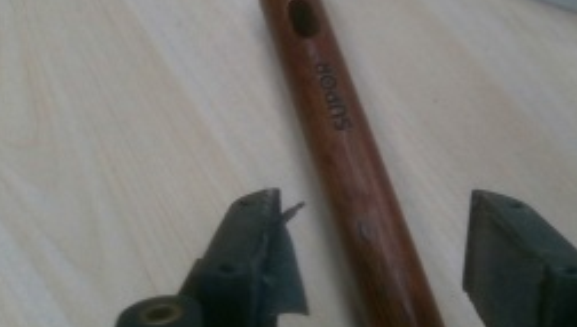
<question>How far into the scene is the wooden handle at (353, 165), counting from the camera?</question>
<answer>12.9 cm.</answer>
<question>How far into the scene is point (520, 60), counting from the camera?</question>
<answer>15.3 cm.</answer>
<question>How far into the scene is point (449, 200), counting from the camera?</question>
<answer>14.0 cm.</answer>
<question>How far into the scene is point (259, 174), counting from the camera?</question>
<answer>14.6 cm.</answer>
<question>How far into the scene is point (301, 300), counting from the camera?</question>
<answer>13.2 cm.</answer>
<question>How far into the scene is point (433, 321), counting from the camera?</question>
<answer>11.4 cm.</answer>
